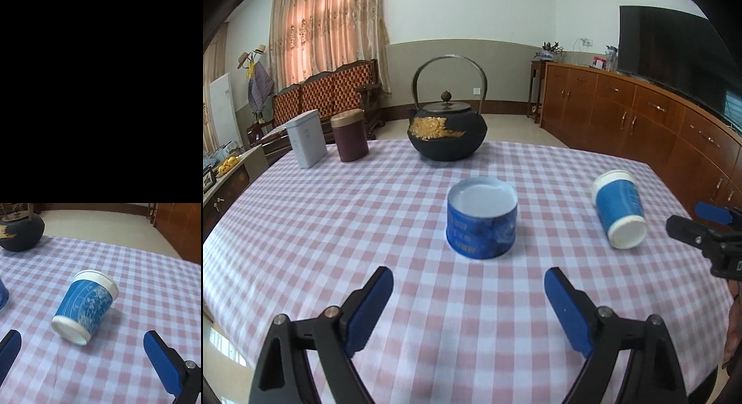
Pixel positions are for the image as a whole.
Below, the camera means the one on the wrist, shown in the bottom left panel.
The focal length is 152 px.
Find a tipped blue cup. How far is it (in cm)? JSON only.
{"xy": [85, 307], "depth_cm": 17.5}
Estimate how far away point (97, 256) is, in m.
0.358
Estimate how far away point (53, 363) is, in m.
0.174
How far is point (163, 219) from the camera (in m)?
1.555
